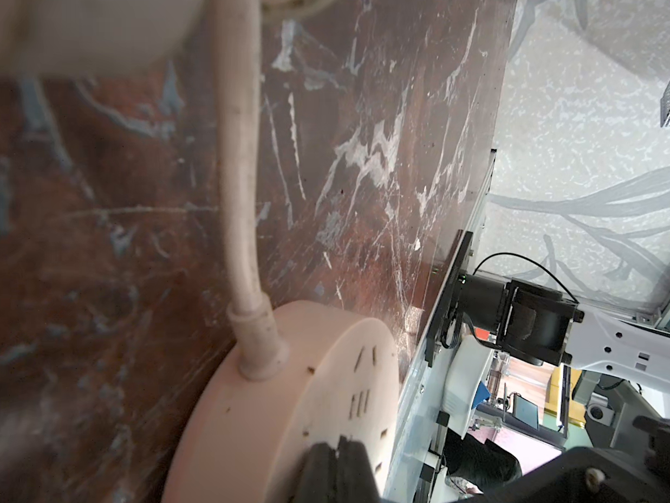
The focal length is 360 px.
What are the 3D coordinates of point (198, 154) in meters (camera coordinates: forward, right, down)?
(0.079, -0.030, -0.020)

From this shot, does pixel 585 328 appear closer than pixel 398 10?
No

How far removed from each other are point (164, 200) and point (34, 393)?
38 millimetres

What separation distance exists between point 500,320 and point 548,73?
15.38 inches

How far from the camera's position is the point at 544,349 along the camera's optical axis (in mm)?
423

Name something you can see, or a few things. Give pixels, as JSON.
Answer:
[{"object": "cord", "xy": [238, 157]}]

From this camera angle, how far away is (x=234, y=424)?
0.086 meters

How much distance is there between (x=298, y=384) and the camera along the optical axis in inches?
3.54

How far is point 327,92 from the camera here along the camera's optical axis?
120 mm

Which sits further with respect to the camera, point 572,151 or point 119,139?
point 572,151

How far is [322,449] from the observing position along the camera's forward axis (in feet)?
0.288

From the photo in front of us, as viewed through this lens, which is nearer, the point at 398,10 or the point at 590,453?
the point at 590,453

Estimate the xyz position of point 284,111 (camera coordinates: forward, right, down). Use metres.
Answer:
(0.102, -0.014, -0.037)

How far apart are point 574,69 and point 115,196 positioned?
692 mm

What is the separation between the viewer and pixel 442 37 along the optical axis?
0.726 ft

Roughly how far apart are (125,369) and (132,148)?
42 mm

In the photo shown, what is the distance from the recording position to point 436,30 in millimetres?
208

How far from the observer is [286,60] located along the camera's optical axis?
0.322 feet
